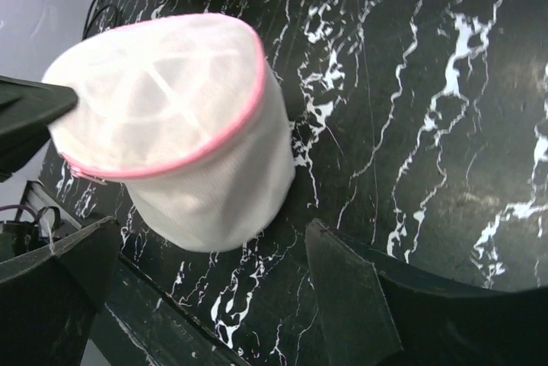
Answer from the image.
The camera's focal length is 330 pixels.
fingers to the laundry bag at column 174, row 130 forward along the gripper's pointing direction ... 8 centimeters
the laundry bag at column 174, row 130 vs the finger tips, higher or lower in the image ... higher
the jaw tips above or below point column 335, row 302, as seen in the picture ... above
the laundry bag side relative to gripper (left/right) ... left
